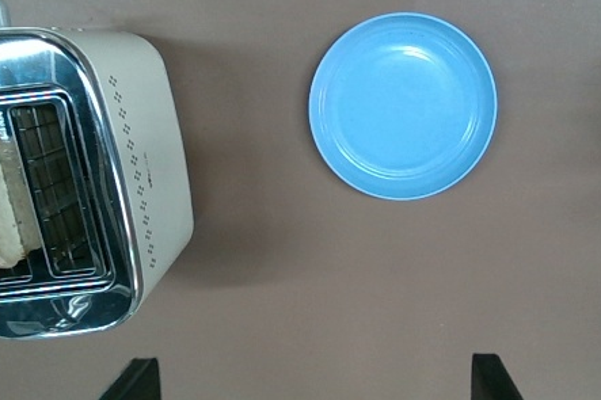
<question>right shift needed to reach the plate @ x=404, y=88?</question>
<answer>yes</answer>
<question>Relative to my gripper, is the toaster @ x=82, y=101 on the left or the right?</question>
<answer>left</answer>
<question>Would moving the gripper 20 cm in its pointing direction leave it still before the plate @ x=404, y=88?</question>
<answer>yes</answer>
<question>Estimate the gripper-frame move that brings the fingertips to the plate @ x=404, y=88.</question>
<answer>right 2.6 in, then up 4.4 in, then forward 16.2 in</answer>
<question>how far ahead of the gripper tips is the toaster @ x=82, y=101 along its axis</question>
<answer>roughly 9.1 in</answer>
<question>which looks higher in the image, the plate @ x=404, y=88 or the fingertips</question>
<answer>the plate @ x=404, y=88</answer>
